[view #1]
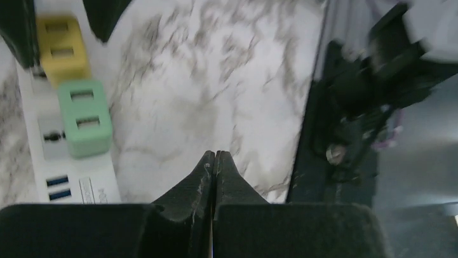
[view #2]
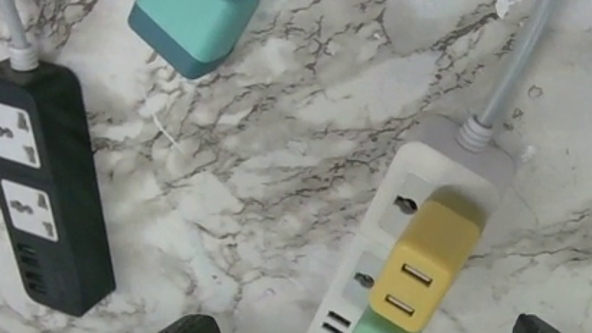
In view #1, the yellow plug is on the left.
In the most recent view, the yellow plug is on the right.
